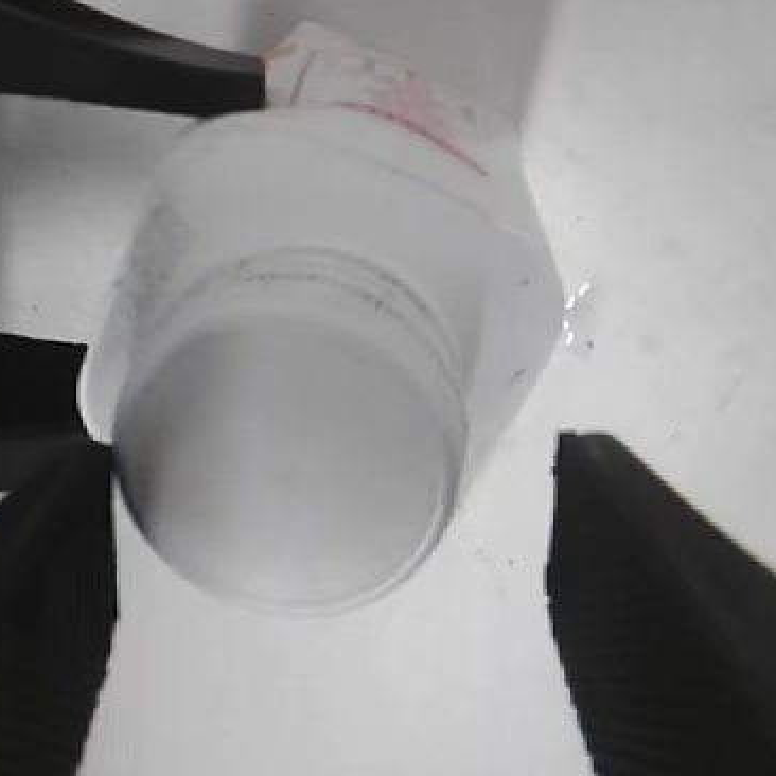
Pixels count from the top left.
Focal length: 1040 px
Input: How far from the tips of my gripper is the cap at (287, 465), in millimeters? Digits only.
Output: 17
